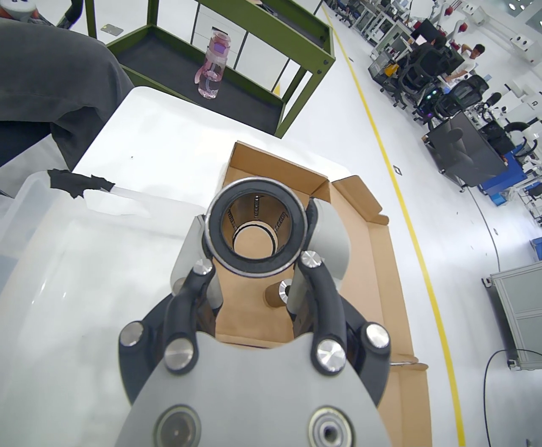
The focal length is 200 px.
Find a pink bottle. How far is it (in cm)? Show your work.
Location: (208, 76)
Endpoints: (202, 96), (221, 32)
Size in pixels = sqrt((221 - 202)^2 + (96 - 32)^2) = 67 px
Actual size: about 22.4 cm
Depth = focal length * actual size / size in pixels = 200 * 22.4 / 67 = 66.9 cm
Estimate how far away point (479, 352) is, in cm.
151.0
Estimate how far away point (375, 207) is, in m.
0.509
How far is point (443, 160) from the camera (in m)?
2.856
